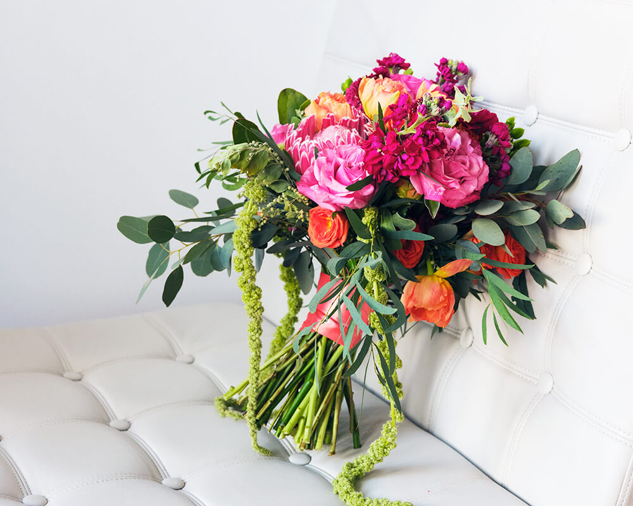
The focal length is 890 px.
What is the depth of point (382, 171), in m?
0.973
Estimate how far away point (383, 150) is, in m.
0.966
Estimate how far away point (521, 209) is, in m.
1.028
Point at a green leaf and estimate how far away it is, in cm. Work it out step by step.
Position in the image: (407, 235)
Opposite edges: (382, 233), (433, 238)
Size in pixels = √((433 − 382)² + (238 − 233)²) = 51 px
True size ≈ 5.8 cm
Distance from the camera = focal length × true size / size in pixels = 890 × 5.8 / 51 = 101.2 cm
